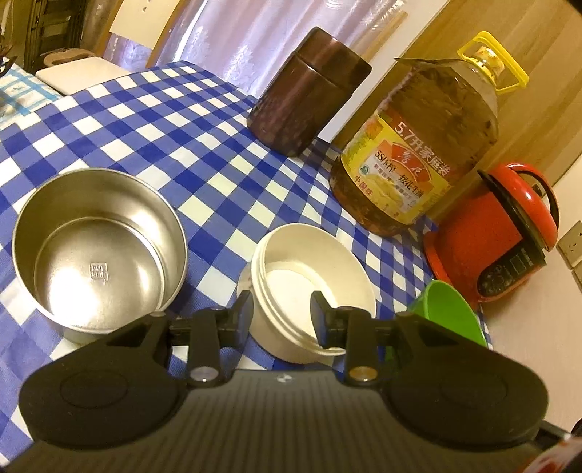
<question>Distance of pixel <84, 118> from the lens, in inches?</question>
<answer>I'd say 8.8 in.</answer>
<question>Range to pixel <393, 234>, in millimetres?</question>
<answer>414 mm or so.</answer>
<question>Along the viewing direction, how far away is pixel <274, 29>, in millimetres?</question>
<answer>It's about 1045 mm away.</answer>
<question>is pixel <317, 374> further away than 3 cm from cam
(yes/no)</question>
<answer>Yes.</answer>
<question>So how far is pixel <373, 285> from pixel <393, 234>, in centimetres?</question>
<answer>About 12.8 cm.</answer>
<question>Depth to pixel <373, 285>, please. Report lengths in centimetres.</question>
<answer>32.3 cm from the camera.</answer>
